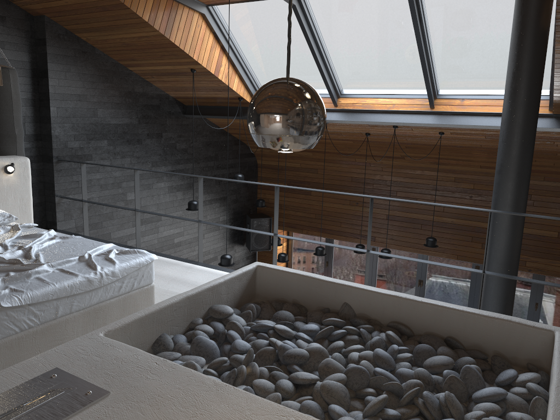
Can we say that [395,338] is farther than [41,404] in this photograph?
Yes

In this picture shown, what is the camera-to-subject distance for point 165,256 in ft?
17.3

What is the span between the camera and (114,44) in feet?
20.2

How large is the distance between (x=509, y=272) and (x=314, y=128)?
3.98 meters

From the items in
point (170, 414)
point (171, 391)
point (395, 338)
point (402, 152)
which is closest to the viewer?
point (170, 414)

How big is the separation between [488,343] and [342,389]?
0.92m

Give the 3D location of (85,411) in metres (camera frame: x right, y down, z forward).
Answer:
(-0.64, 0.66, 1.59)

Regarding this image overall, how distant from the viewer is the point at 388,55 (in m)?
5.83

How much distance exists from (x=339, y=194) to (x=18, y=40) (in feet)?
18.8

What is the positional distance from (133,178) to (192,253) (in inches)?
77.0

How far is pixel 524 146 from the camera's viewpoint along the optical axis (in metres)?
4.03

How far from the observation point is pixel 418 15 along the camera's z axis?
199 inches

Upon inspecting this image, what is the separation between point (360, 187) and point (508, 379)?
6.91m

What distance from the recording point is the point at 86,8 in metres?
5.34

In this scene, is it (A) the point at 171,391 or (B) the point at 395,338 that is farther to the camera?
(B) the point at 395,338

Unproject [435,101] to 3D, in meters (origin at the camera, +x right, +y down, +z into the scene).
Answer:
(1.93, -1.33, 6.02)

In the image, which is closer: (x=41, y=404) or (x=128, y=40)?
(x=41, y=404)

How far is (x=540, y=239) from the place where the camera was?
297 inches

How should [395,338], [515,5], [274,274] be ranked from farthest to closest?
1. [515,5]
2. [274,274]
3. [395,338]

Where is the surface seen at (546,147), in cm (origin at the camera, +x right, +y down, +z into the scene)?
(347, -80, 632)

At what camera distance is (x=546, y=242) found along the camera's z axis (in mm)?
7521

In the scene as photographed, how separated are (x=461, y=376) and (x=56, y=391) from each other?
166 centimetres

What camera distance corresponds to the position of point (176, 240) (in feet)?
27.0
